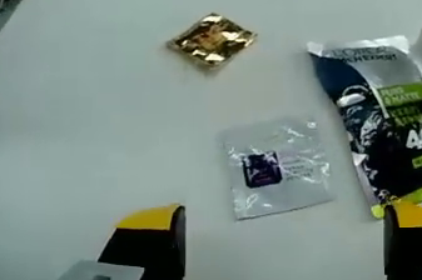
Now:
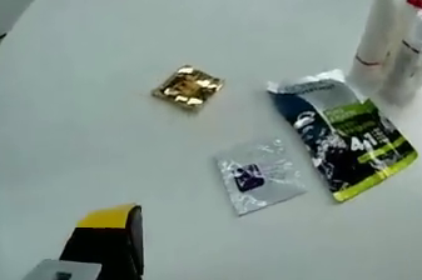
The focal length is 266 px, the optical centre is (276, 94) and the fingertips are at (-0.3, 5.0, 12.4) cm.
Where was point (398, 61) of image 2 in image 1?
out of view
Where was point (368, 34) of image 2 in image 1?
out of view
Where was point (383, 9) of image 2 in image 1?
out of view
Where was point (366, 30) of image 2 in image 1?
out of view
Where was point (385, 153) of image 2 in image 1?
out of view
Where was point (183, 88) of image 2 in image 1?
[203, 40]
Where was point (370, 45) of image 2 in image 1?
out of view
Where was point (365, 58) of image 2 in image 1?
out of view
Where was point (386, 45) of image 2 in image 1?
out of view
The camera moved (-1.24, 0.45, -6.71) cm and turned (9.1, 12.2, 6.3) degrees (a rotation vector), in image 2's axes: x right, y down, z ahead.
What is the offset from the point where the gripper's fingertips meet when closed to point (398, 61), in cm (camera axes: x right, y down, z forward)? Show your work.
Match in image 1: out of view, so can't triangulate
Depth by eye ≈ 30.0 cm
Right of the camera ≈ 15.0 cm
Down from the camera ≈ -4.0 cm
From the fingertips = (right, down, depth) − fingertips = (15.0, -4.0, 30.0) − (-0.3, 5.0, 12.4) = (15.3, -9.0, 17.6) cm
Is that point where the fingertips would close? no
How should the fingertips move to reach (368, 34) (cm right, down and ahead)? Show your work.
Match in image 1: out of view, so can't triangulate
Depth by eye ≈ 31.1 cm
Right of the camera ≈ 11.5 cm
Down from the camera ≈ -7.5 cm
From the fingertips = (right, down, depth) − fingertips = (11.5, -7.5, 31.1) − (-0.3, 5.0, 12.4) = (11.8, -12.5, 18.7) cm
Is that point where the fingertips would close? no
